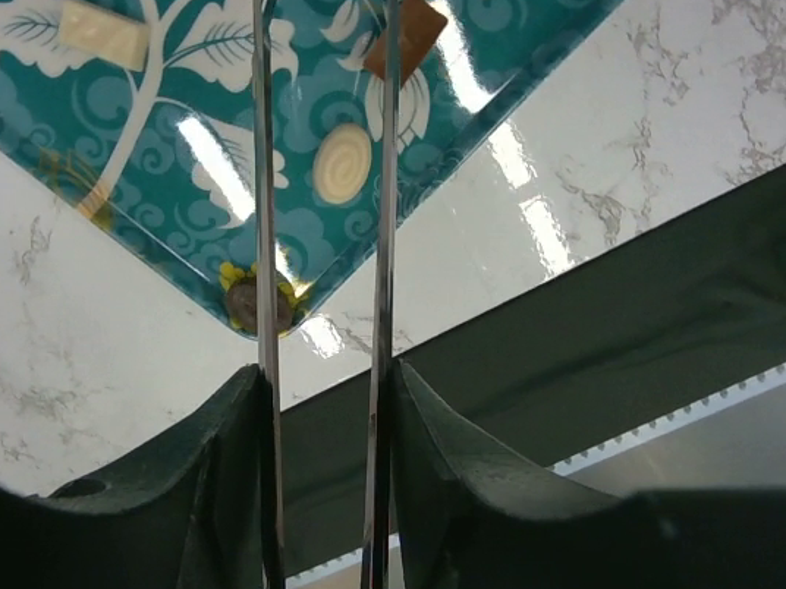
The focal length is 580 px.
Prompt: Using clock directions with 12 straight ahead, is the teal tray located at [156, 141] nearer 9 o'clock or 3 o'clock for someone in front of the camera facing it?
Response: 3 o'clock.

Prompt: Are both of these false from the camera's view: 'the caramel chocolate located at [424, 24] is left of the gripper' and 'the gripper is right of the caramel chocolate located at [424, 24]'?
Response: Yes.

